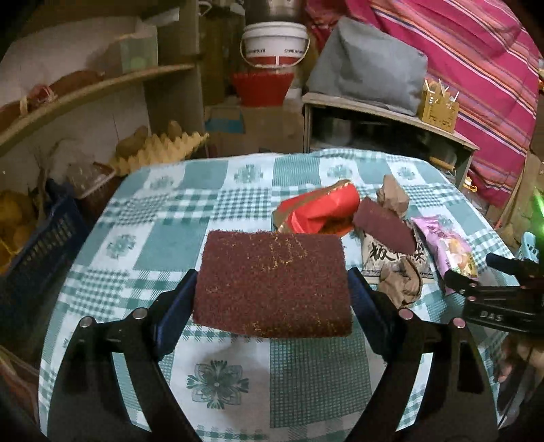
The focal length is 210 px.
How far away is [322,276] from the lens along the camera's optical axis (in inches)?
4.23

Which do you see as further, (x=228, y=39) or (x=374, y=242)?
(x=228, y=39)

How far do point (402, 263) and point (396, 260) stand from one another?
2.3 centimetres

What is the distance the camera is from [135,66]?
0.362 meters

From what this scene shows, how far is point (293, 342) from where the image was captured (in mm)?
149

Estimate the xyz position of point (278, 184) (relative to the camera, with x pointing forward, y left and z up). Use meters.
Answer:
(0.328, -0.010, 0.050)

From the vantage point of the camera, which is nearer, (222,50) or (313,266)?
(313,266)

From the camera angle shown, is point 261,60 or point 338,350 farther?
point 261,60

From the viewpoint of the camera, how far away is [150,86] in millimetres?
595

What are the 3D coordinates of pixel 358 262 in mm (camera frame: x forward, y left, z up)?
(211, -94, -50)

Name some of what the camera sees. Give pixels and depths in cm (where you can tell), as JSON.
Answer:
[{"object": "dark blue crate", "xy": [37, 245]}, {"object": "pink snack wrapper", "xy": [445, 245], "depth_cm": 18.8}, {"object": "checked tablecloth", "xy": [163, 245], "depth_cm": 22.9}, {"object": "red foil wrapper", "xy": [316, 211], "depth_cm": 21.1}]

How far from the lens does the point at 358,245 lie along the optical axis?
0.229m

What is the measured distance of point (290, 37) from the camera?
0.635 meters

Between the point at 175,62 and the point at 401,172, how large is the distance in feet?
2.439

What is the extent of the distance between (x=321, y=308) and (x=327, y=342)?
0.080 meters

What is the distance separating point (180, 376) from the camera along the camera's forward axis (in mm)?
120

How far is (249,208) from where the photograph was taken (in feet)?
0.926

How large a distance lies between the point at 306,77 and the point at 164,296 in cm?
103.8
